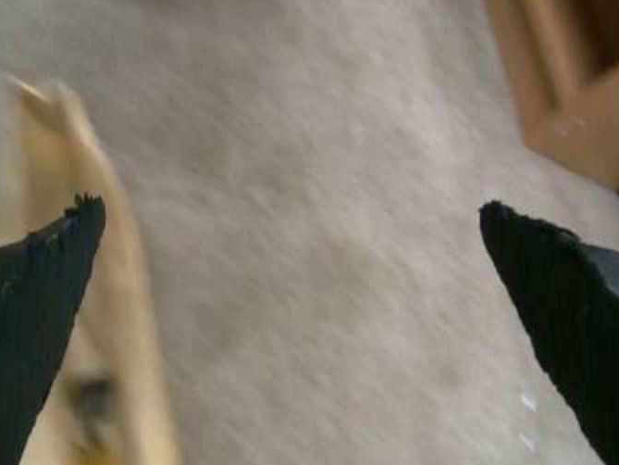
For the log: distance between the surface at 259,151 and the bag @ 129,359?
That's roughly 17.1 centimetres.

If I'm looking through this camera, how far away is the surface at 325,455?
The surface at 325,455 sits about 29.5 centimetres away.

Estimate the camera's range to the bag @ 129,359.
Roughly 19.5 centimetres.

The surface at 310,364 is further than the surface at 22,43 by how much?
Depth difference is 6.9 centimetres.

Between the surface at 326,224 and the surface at 6,260, what's the distance?
About 28.6 centimetres apart.

So how far away from us is the surface at 326,224 in this picture?
It's about 35.9 centimetres away.

